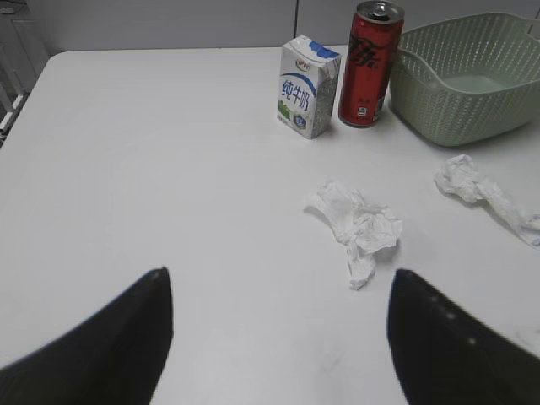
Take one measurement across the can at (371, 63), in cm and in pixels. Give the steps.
Actual size ~ 5.3 cm
Opposite edges: (347, 59), (391, 67)
Size in the image = sqrt((391 - 347)**2 + (67 - 59)**2) = 45 px
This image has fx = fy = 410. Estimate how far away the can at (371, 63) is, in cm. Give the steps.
Distance = focal length * actual size / size in the image = 410 * 5.3 / 45 = 48.3 cm
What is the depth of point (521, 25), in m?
0.55
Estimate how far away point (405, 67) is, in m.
0.51
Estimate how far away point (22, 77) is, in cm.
69.5
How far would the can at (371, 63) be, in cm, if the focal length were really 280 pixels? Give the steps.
Distance = focal length * actual size / size in the image = 280 * 5.3 / 45 = 33.0 cm
